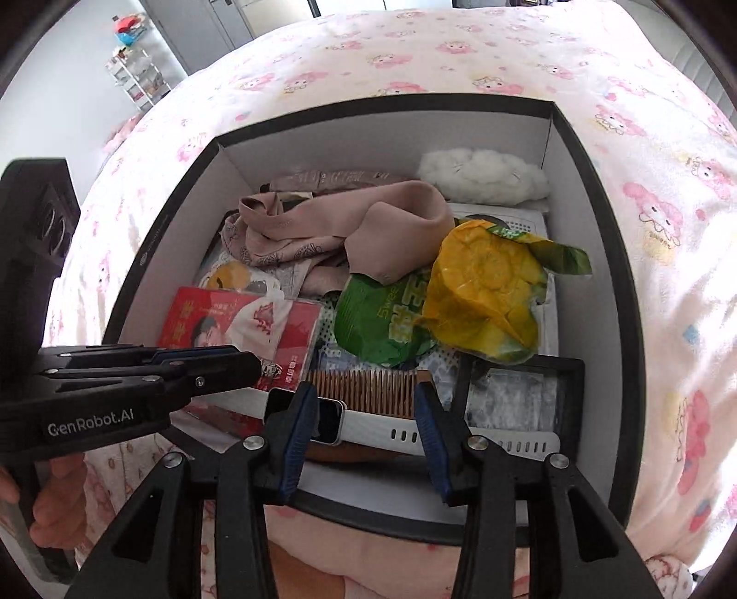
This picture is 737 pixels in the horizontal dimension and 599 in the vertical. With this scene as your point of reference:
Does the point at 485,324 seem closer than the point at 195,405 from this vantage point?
Yes

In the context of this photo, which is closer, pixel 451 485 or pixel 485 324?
pixel 451 485

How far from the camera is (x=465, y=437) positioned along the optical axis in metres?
0.080

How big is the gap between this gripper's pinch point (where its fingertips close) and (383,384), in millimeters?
22

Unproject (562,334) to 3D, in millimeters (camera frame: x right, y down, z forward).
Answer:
(120, 12, 143)

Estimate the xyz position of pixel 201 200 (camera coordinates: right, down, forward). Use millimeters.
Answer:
(-151, -106, 217)

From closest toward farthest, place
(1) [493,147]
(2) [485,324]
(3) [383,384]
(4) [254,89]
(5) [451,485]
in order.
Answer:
(5) [451,485] < (2) [485,324] < (3) [383,384] < (1) [493,147] < (4) [254,89]

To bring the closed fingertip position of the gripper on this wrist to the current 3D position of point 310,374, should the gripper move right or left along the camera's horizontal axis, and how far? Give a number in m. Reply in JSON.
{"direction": "left", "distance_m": 0.032}

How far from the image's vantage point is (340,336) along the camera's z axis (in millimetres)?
153

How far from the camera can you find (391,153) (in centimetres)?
20.4

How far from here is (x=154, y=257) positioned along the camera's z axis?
0.181 metres

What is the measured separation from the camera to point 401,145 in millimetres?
195

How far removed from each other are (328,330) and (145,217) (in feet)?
1.340

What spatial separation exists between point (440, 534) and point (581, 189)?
0.568ft

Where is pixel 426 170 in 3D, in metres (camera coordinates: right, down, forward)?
(0.047, -0.111, 0.194)

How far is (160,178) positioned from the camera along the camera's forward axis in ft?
1.212

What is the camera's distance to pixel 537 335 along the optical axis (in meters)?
0.092

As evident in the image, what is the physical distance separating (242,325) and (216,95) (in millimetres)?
679

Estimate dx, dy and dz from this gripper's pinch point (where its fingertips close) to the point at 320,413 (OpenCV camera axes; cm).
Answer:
(-2.4, 1.3, 0.8)

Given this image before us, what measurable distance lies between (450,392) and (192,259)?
0.236m

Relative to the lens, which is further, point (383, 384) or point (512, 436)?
point (383, 384)

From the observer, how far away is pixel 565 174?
0.132 m

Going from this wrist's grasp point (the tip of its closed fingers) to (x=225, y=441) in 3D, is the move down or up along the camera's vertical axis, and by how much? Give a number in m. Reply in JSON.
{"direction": "down", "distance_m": 0.031}

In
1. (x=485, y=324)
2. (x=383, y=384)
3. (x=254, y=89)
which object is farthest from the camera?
(x=254, y=89)

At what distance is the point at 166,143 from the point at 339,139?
0.538 meters

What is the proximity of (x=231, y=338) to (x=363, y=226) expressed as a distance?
0.110 metres

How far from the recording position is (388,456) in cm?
13.2
